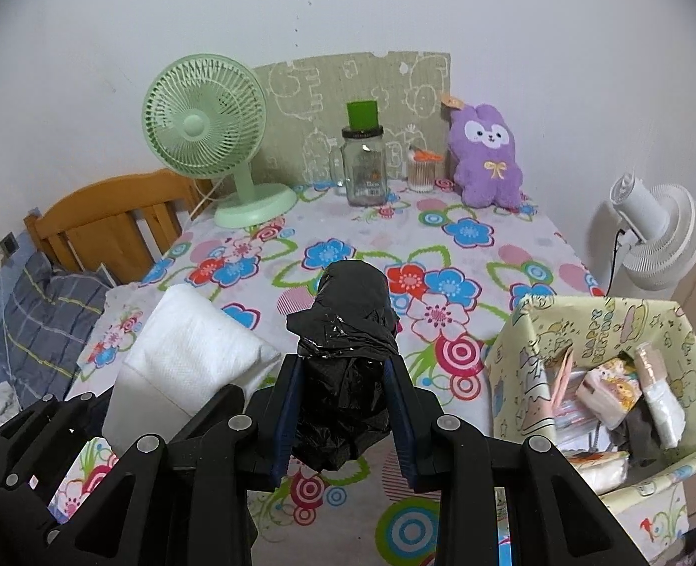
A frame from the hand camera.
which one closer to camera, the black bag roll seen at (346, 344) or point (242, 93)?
the black bag roll seen at (346, 344)
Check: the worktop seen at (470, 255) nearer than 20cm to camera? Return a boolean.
false
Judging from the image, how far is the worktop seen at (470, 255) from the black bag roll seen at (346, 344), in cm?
33.7cm
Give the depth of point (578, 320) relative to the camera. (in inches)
7.3in
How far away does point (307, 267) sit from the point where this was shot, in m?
0.415m
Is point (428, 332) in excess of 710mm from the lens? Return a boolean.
false
